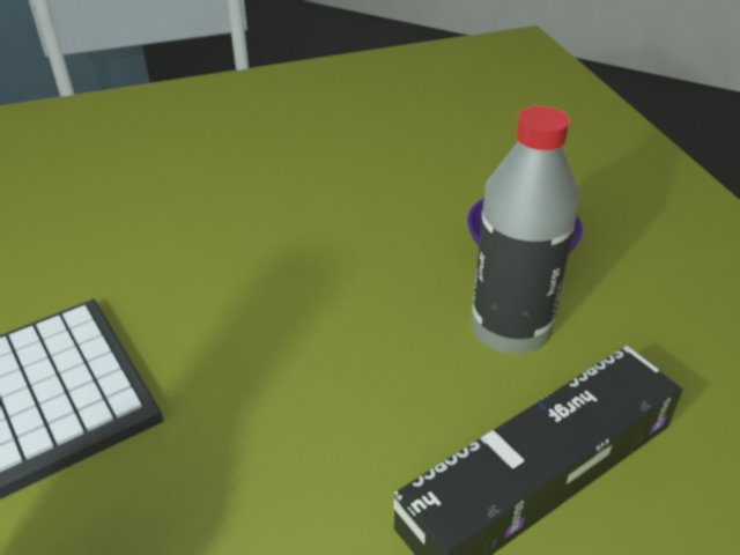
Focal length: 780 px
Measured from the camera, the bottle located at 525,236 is 49 cm away.
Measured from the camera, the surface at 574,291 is 61 cm away.
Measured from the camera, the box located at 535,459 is 44 cm away.
